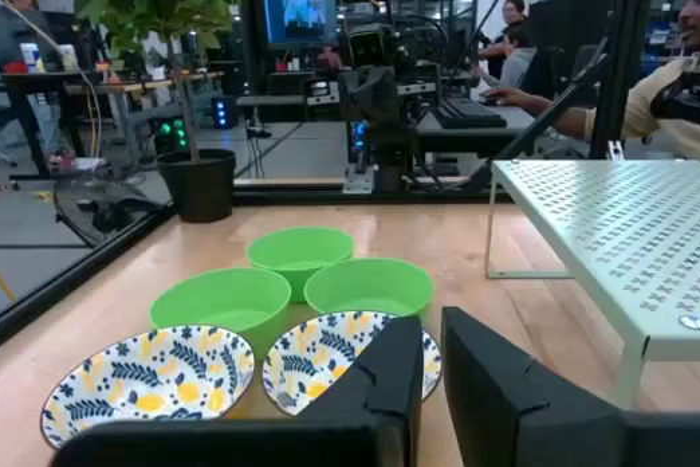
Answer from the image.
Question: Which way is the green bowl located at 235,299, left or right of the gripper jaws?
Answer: left

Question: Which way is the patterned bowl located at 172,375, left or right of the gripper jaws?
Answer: left

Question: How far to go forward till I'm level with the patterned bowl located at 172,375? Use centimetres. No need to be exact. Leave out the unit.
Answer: 17

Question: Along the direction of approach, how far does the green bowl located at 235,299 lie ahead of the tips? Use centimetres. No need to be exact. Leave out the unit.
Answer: 29

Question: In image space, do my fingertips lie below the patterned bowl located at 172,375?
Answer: no

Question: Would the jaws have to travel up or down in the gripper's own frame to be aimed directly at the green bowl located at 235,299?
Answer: down

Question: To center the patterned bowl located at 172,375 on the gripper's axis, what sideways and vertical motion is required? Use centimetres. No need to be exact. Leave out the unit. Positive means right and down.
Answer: (-17, 14)

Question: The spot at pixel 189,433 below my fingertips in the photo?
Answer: yes

